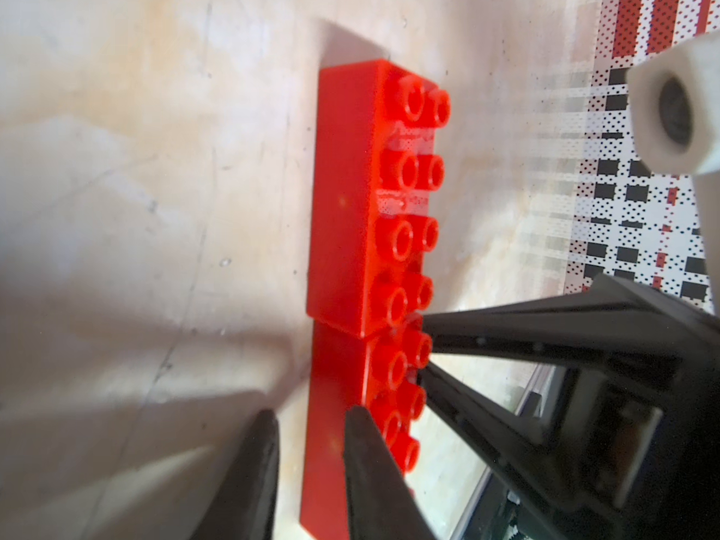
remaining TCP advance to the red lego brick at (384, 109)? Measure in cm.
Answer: 2.3 cm
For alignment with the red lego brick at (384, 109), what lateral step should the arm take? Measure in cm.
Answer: 1.8 cm to the right
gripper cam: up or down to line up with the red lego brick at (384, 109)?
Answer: up
